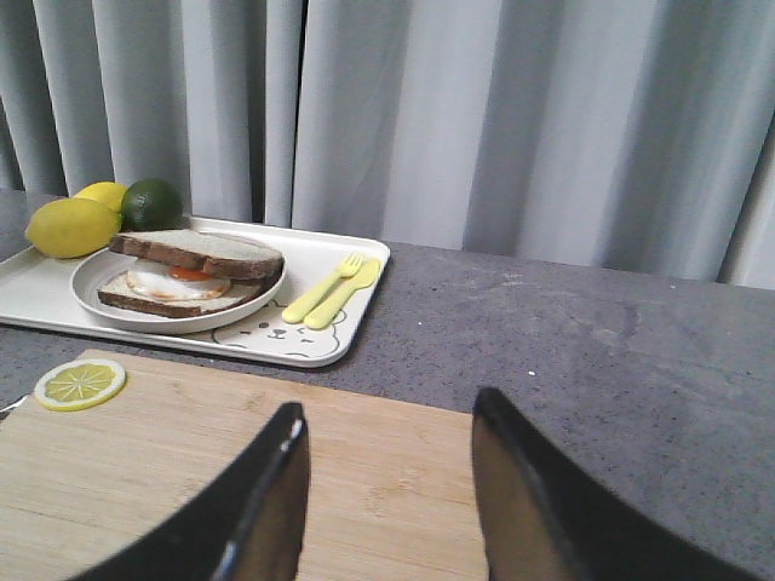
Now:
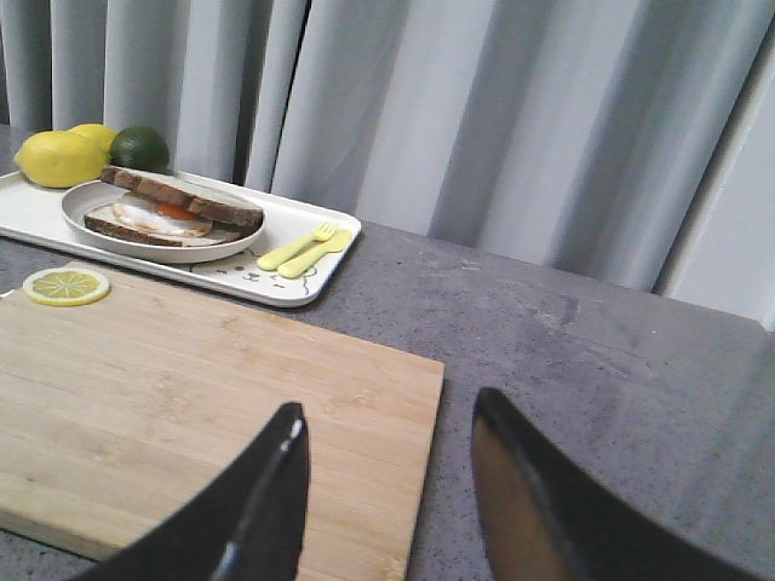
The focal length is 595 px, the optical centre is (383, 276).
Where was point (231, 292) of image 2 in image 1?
[257, 358]
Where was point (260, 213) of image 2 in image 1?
[280, 260]
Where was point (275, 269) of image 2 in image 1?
[301, 320]
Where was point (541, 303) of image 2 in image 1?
[597, 315]
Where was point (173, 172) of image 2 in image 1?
[189, 221]
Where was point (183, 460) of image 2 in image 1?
out of view
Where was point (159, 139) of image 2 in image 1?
[169, 190]
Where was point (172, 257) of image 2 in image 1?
[191, 326]
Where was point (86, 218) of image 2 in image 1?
[100, 293]
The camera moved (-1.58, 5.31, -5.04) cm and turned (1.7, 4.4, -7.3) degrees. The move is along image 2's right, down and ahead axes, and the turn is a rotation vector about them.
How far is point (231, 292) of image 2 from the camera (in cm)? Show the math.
Match in image 1: (257, 358)
Lens distortion: small
Without the rotation = (257, 358) rotated by (-1.7, -4.4, 7.3) degrees = (197, 358)
Parallax in y = 358 − 292 = 66 px
Pixels from centre = 358 − 276 = 82 px
Depth = (focal length × move down − pixels from centre × move ahead) ÷ parallax = (595 × 5.31 − 82 × (-5.04)) ÷ 66 = (3159.45 − (-413.28)) ÷ 66 = 3572.73 ÷ 66 = 54.1 cm
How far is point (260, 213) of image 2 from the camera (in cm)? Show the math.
Match in image 1: (280, 260)
Lens distortion: small
Without the rotation = (280, 260) rotated by (-1.7, -4.4, 7.3) degrees = (234, 261)
Parallax in y = 261 − 213 = 48 px
Pixels from centre = 261 − 276 = -15 px
Depth = (focal length × move down − pixels from centre × move ahead) ÷ parallax = (595 × 5.31 − (-15) × (-5.04)) ÷ 48 = (3159.45 − 75.6) ÷ 48 = 3083.85 ÷ 48 = 64.2 cm
